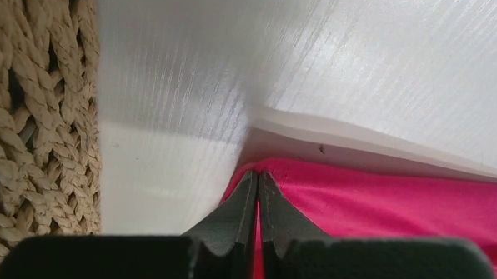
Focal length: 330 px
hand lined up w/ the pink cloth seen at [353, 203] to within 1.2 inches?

no

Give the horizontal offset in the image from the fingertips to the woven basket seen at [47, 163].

Should be 2.8 inches left.

